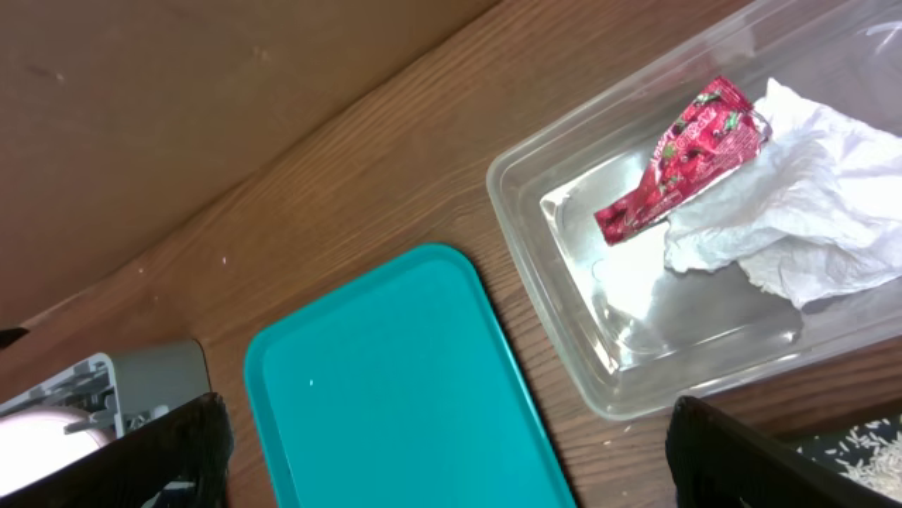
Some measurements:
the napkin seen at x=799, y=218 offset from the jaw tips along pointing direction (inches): 7.2
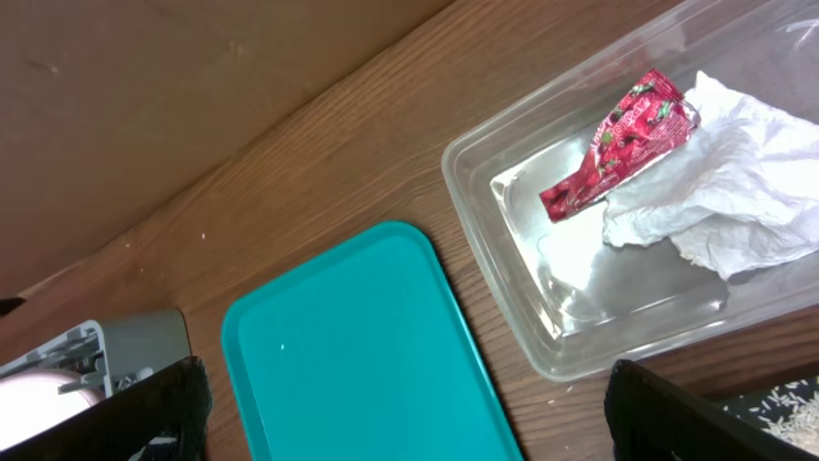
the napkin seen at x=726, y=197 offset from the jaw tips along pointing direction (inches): 7.2
